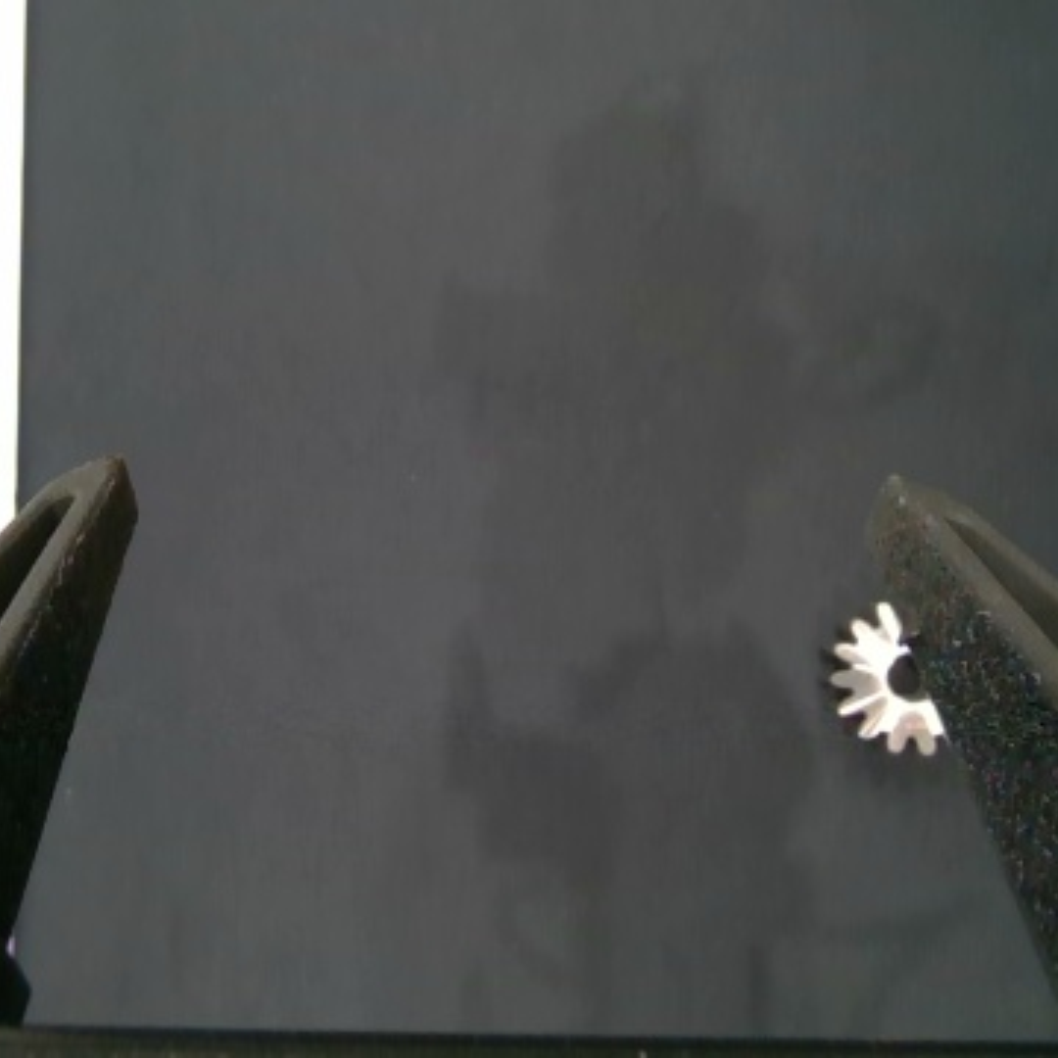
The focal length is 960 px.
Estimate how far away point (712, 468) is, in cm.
36.6
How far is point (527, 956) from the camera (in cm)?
36.6
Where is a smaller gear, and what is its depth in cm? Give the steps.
Location: (889, 703)
Edges: (852, 628), (903, 747)
Apparent size = sqrt((903 - 852)**2 + (747 - 628)**2) = 129 px
Real size ~ 4.3 cm
Depth = focal length * real size / apparent size = 960 * 4.3 / 129 = 32.0 cm
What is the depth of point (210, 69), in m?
0.434
